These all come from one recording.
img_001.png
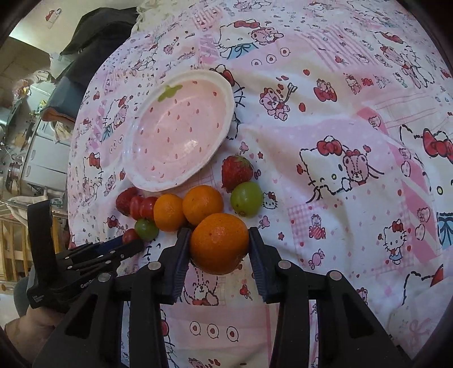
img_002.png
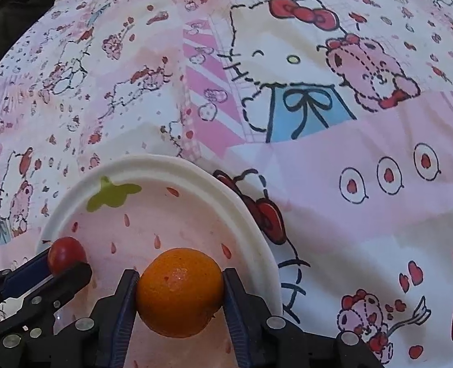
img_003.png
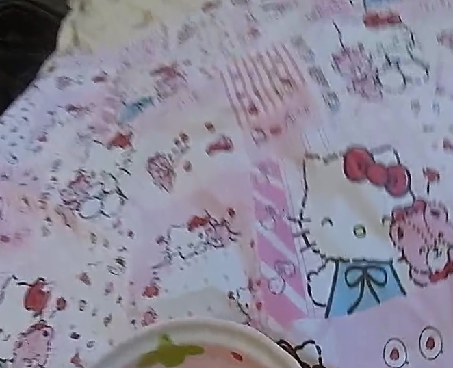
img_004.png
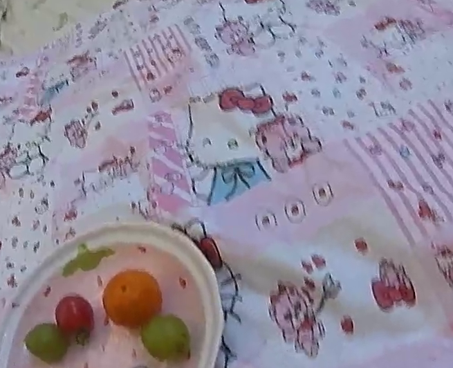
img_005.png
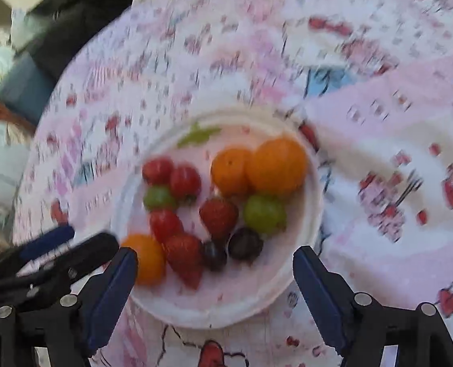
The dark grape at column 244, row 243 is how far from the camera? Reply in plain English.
The scene depth at the dark grape at column 244, row 243 is 17.6 centimeters.
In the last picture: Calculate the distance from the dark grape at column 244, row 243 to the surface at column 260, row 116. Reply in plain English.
Taking depth into account, the dark grape at column 244, row 243 and the surface at column 260, row 116 are 10.9 centimeters apart.
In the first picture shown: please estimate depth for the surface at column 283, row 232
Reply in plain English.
The distance between the lens and the surface at column 283, row 232 is 14.3 centimeters.
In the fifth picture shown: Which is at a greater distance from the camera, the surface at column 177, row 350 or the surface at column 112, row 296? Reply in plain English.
Depth comparison of the surface at column 177, row 350 and the surface at column 112, row 296: the farther is the surface at column 177, row 350.
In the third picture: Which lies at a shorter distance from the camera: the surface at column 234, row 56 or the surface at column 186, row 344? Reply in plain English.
Of the two, the surface at column 234, row 56 and the surface at column 186, row 344, the one nearest the camera is the surface at column 186, row 344.
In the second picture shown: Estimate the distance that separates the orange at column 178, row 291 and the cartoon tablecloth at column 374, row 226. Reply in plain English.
The direct distance between the orange at column 178, row 291 and the cartoon tablecloth at column 374, row 226 works out to 9.0 centimeters.
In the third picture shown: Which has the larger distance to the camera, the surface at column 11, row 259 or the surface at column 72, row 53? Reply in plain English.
Of the surface at column 11, row 259 and the surface at column 72, row 53, the camera is farther from the surface at column 72, row 53.
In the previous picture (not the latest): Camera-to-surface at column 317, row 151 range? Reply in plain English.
The distance from the camera to the surface at column 317, row 151 is 31.2 centimeters.
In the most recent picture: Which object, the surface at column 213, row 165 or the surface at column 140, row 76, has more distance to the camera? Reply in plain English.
Measured from the camera, the farther of the surface at column 213, row 165 and the surface at column 140, row 76 is the surface at column 140, row 76.
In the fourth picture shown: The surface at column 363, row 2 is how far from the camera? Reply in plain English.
The surface at column 363, row 2 lies at roughly 43.0 centimeters from the camera.
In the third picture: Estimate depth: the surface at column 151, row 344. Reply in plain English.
The range from the camera to the surface at column 151, row 344 is 27.5 centimeters.
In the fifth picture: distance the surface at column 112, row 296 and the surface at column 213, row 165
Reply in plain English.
Taking depth into account, the surface at column 112, row 296 and the surface at column 213, row 165 are 13.8 centimeters apart.
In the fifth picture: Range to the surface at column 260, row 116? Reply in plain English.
The surface at column 260, row 116 appears at a camera distance of 21.2 centimeters.
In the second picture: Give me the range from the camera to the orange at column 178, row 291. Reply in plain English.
The camera is separated from the orange at column 178, row 291 by 9.2 centimeters.
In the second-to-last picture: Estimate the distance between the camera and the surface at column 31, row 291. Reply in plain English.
The photo places the surface at column 31, row 291 at a depth of 32.5 centimeters.
